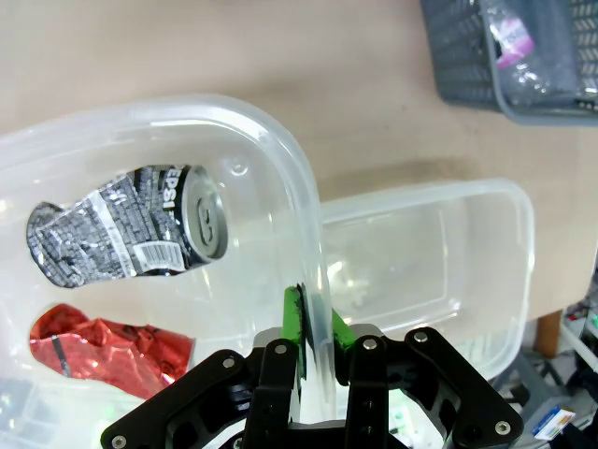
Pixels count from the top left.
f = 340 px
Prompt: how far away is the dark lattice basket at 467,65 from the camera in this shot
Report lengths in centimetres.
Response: 21.1 centimetres

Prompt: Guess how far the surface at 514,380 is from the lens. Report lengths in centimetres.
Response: 141.4 centimetres

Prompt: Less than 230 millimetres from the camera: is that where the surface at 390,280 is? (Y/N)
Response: N

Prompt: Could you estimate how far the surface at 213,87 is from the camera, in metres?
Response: 0.286 metres

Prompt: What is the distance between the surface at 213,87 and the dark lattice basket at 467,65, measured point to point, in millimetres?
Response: 218 millimetres

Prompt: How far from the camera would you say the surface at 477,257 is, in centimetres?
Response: 34.9 centimetres

